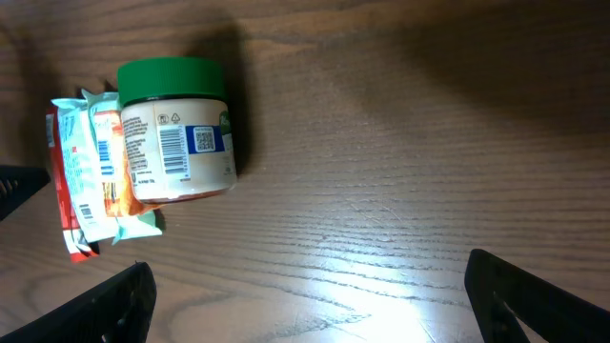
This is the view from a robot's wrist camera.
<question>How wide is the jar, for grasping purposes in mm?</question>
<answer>63 mm.</answer>
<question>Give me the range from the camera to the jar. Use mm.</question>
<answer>180 mm.</answer>
